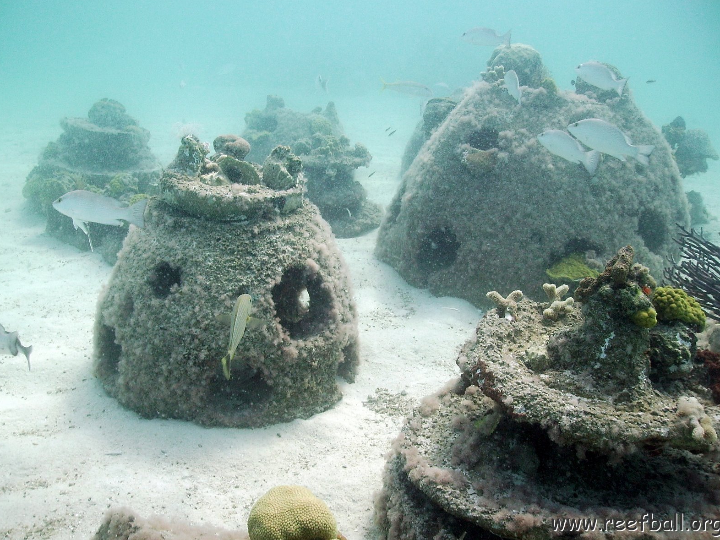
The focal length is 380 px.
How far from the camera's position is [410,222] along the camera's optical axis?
7.55 meters

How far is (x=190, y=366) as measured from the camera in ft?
12.1

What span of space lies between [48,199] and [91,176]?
1.99 m

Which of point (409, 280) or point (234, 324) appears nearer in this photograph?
point (234, 324)

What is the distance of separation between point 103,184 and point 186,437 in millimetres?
12379

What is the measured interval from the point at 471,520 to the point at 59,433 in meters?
3.80

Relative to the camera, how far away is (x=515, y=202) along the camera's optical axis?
22.3 ft

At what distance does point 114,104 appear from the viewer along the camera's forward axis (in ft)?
51.5

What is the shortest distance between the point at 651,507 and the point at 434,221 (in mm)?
5678

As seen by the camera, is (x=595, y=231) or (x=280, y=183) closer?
(x=280, y=183)

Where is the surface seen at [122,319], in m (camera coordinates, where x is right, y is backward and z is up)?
(-2.53, -4.02, -0.52)

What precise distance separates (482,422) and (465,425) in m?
0.21

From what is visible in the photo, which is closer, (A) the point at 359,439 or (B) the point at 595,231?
(A) the point at 359,439

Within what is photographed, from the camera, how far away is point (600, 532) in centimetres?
195

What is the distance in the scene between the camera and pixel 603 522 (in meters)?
1.98

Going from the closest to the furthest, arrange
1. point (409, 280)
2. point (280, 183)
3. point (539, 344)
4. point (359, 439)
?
point (539, 344), point (359, 439), point (280, 183), point (409, 280)

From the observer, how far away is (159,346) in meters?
3.74

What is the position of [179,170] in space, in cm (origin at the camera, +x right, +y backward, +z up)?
(-222, -465, 123)

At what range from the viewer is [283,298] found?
4.34 m

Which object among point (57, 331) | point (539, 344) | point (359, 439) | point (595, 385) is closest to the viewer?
point (595, 385)

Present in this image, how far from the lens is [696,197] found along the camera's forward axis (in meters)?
13.3

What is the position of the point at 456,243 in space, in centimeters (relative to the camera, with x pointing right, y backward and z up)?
(187, -727, 51)

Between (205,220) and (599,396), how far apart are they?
387 cm
